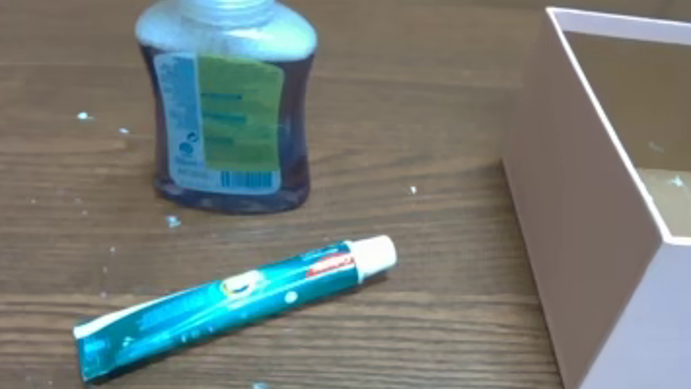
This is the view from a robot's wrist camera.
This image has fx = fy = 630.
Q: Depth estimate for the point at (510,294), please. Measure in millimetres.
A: Approximately 318 mm.
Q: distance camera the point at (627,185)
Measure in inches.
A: Close to 9.0 in.
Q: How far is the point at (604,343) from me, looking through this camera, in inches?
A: 9.4 in.
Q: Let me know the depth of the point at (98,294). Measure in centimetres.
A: It's about 30.0 cm away.
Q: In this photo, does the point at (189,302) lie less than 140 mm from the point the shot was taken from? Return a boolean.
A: false
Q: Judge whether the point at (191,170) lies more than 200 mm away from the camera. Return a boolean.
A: true
